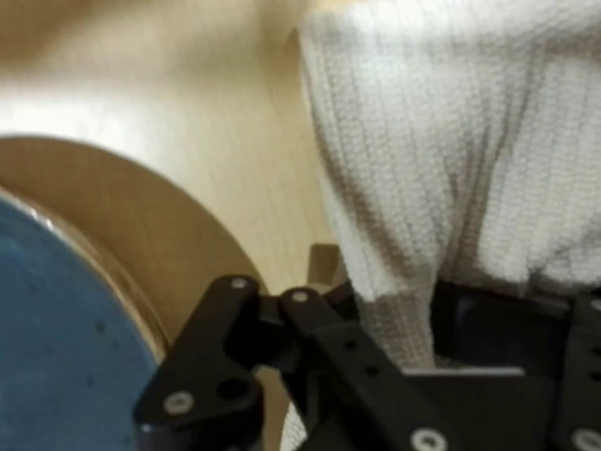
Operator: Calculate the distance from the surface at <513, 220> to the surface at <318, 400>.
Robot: About 7.5 cm.
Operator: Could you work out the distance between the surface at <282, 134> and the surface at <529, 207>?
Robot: About 7.9 cm.
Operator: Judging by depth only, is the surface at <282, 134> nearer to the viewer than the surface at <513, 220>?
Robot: No.
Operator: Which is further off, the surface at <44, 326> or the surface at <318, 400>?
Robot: The surface at <44, 326>.
